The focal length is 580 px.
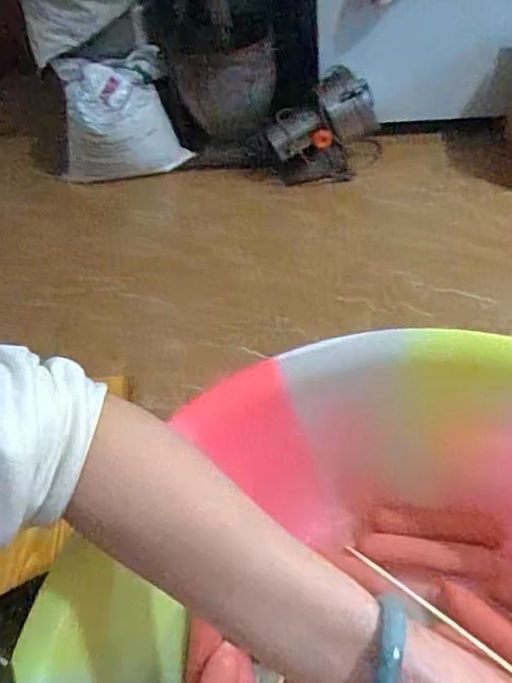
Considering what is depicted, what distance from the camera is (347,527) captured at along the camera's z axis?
19.59 inches

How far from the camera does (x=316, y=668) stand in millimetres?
292

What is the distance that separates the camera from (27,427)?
1.013 ft

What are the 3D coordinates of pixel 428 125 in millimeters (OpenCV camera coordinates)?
(544, -681, 1782)

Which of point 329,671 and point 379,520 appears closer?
point 329,671

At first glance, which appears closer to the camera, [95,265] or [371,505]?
[371,505]

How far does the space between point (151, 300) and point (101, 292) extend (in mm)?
148

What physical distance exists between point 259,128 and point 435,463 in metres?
1.43

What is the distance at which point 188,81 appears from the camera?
1.67 meters

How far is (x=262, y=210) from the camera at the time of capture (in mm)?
1679

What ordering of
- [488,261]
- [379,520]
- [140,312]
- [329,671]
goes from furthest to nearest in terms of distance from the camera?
[140,312] → [488,261] → [379,520] → [329,671]

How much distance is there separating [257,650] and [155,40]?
1.68 meters

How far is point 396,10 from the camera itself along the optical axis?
5.770ft

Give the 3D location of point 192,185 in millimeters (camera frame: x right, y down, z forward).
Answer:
(-198, -488, 1785)

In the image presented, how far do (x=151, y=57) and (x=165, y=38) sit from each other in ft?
0.23

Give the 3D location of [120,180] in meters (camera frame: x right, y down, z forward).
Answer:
(-0.429, -0.512, 1.817)

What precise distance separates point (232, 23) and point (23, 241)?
90.3 centimetres

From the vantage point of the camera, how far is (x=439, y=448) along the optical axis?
0.46 m

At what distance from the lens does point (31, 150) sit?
1906 millimetres

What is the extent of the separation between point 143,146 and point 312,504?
1.48m

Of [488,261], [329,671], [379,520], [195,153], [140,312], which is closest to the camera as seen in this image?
[329,671]

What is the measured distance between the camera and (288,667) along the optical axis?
0.973 ft
